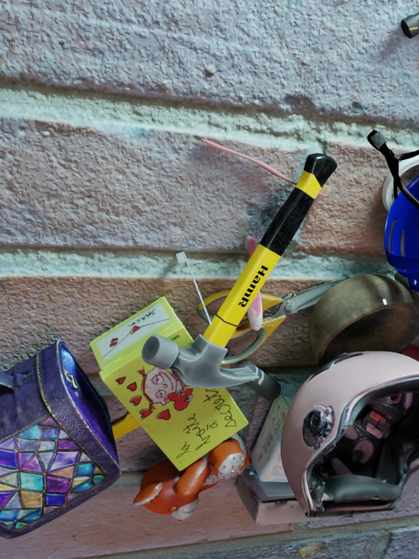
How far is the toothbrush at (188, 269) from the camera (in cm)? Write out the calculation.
Opposite edges: (179, 251), (209, 323)
Real size across the line of sight ≈ 8.8 cm
Size in the image = sqrt((209 - 179)^2 + (323 - 251)^2) = 78 px
Focal length ≈ 710 px
Depth = focal length * real size / size in the image = 710 * 8.8 / 78 = 80.1 cm
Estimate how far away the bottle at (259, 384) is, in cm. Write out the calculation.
Opposite edges: (234, 363), (278, 396)
Real size across the line of sight ≈ 7.8 cm
Size in the image = sqrt((278 - 234)^2 + (396 - 363)^2) = 55 px
Depth = focal length * real size / size in the image = 710 * 7.8 / 55 = 100.7 cm
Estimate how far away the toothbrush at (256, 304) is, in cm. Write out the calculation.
Opposite edges: (254, 238), (255, 331)
Real size across the line of sight ≈ 12.0 cm
Size in the image = sqrt((255 - 254)^2 + (331 - 238)^2) = 93 px
Depth = focal length * real size / size in the image = 710 * 12.0 / 93 = 91.6 cm
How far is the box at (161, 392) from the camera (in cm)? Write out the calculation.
Opposite edges: (120, 322), (207, 453)
Real size across the line of sight ≈ 20.8 cm
Size in the image = sqrt((207 - 120)^2 + (453 - 322)^2) = 157 px
Depth = focal length * real size / size in the image = 710 * 20.8 / 157 = 94.1 cm
